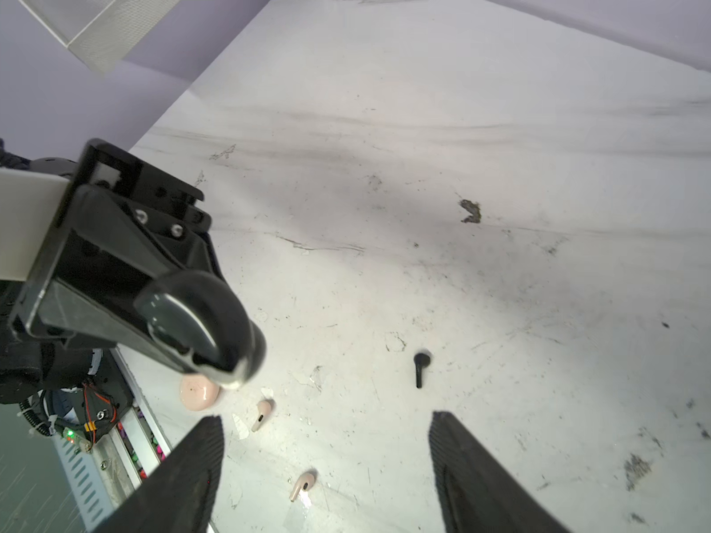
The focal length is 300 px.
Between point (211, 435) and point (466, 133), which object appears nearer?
point (211, 435)

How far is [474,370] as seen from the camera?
319 mm

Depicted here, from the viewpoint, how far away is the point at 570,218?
349mm

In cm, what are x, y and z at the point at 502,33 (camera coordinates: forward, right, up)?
(43.6, 20.2, 30.3)

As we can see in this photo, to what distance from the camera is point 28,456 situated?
0.36 meters

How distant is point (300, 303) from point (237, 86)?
386 mm

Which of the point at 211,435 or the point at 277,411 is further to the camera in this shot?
the point at 277,411

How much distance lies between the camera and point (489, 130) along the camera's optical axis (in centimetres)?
39.5

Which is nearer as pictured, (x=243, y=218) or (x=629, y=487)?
(x=629, y=487)

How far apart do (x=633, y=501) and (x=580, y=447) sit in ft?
0.15

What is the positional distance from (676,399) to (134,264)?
421 mm

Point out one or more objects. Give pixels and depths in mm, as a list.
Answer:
- case [197, 318]: 92 mm

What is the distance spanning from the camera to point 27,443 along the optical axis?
14.38 inches

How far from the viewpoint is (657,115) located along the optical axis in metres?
0.37

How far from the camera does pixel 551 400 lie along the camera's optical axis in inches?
11.96

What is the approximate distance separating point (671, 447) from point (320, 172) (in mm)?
431

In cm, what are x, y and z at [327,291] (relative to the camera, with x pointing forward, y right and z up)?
(36.5, -3.6, -2.9)

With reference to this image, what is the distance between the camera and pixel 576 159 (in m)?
0.37
